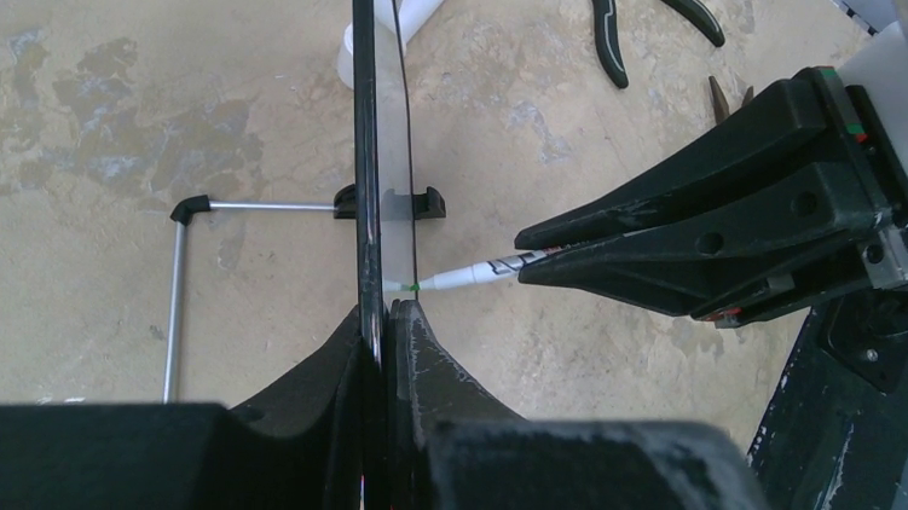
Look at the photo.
Input: How far is it from the fingertips to the board at [380, 111]? No need to be exact.
Output: Distance from the fingertips to the board at [380, 111]: 6 cm.
